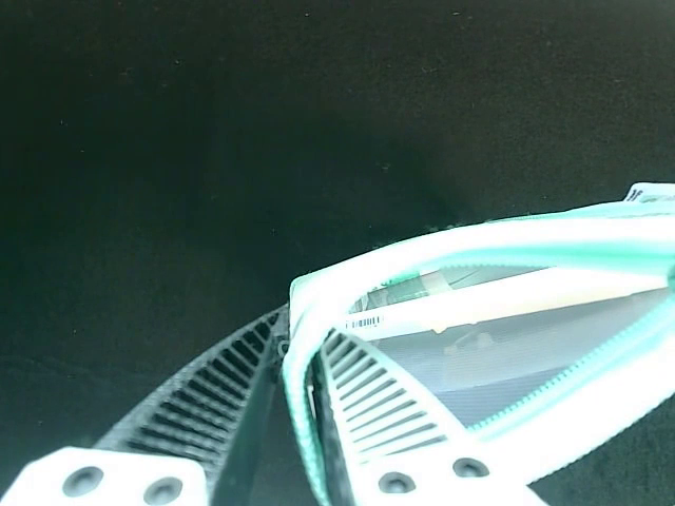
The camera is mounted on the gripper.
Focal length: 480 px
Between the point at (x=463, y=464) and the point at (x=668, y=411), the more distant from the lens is the point at (x=668, y=411).
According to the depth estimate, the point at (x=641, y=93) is 297 mm from the camera.
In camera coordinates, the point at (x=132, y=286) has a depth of 285 mm.
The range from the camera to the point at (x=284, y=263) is 286 mm.
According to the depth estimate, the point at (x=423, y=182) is 295 mm from the camera.
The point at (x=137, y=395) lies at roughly 274 mm from the camera.
